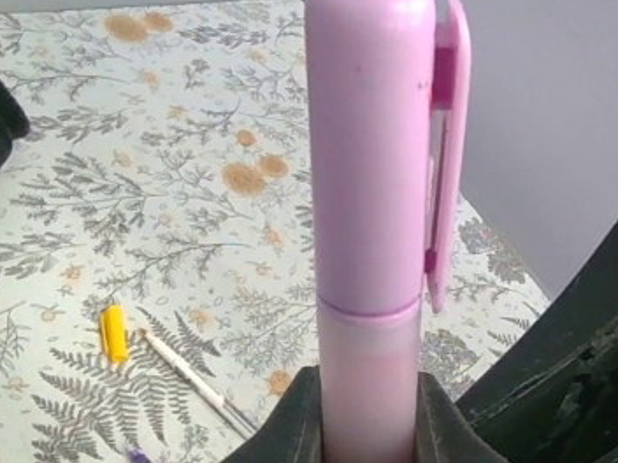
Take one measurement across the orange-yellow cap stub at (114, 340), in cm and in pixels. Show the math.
Real span ≈ 4.1 cm
Opposite edges: (109, 306), (118, 361)
Apparent span = √((118 − 109)² + (361 − 306)²) = 56 px
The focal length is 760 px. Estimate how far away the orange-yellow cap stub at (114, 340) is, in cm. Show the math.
Distance from the camera = focal length × real span ÷ apparent span = 760 × 4.1 ÷ 56 = 55.6 cm
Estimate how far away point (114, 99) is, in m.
0.671
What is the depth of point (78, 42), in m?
0.692
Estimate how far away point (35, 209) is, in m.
0.568
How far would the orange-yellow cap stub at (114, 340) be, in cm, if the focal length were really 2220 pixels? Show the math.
Distance from the camera = focal length × real span ÷ apparent span = 2220 × 4.1 ÷ 56 = 162.5 cm
